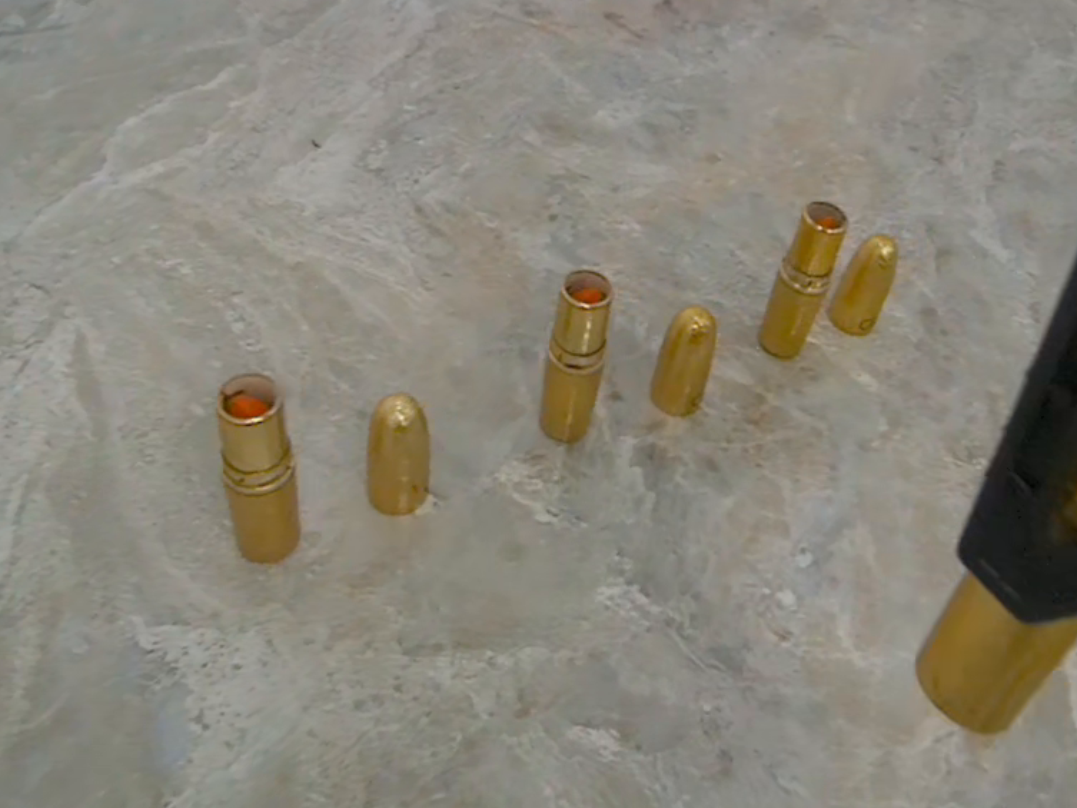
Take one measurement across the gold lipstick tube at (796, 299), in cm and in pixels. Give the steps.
True size ≈ 6.2 cm
Endpoints: (778, 358), (827, 202)
Apparent size = sqrt((827 - 778)^2 + (358 - 202)^2) = 164 px
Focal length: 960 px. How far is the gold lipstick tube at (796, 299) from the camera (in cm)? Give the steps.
Depth = focal length * true size / apparent size = 960 * 6.2 / 164 = 36.3 cm
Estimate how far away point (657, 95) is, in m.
0.488
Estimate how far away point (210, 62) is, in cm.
44.5
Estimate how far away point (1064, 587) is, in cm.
13.6
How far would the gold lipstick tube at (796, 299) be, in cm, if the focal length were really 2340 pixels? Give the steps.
Depth = focal length * true size / apparent size = 2340 * 6.2 / 164 = 88.5 cm
